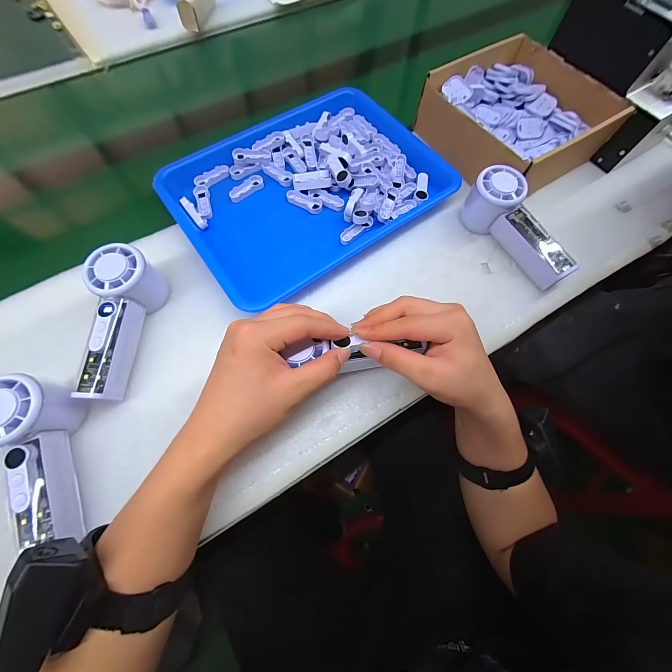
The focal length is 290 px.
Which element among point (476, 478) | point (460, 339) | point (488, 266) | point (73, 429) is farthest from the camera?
point (488, 266)

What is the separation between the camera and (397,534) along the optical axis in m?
0.41

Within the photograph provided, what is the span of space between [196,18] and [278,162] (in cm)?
37.1

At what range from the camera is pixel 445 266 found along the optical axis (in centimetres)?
36.4

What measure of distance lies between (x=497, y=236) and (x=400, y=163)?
0.17 m

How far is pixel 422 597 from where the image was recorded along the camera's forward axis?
1.204 feet

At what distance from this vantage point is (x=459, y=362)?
240 mm

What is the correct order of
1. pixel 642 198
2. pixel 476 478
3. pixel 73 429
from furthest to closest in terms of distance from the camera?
pixel 642 198
pixel 476 478
pixel 73 429

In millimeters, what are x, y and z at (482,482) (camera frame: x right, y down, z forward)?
(158, 159, 314)

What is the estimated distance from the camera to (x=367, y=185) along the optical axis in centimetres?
38.2

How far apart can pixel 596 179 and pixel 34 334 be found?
79.6cm

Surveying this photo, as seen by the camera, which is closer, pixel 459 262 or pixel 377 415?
pixel 377 415

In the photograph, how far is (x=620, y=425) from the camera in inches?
15.99

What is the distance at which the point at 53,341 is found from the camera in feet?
1.19

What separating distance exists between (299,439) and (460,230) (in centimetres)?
33.1

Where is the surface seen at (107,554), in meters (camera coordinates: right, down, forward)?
(-0.154, 0.148, 0.196)

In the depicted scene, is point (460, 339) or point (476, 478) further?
point (476, 478)

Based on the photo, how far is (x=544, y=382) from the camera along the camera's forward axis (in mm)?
481

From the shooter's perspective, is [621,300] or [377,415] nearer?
[377,415]

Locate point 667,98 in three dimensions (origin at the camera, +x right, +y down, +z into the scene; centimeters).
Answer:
(42.8, -30.6, 37.5)

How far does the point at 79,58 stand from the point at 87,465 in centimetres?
68.4

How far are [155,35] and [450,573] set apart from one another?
969 millimetres

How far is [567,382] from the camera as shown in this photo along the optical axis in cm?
44.5
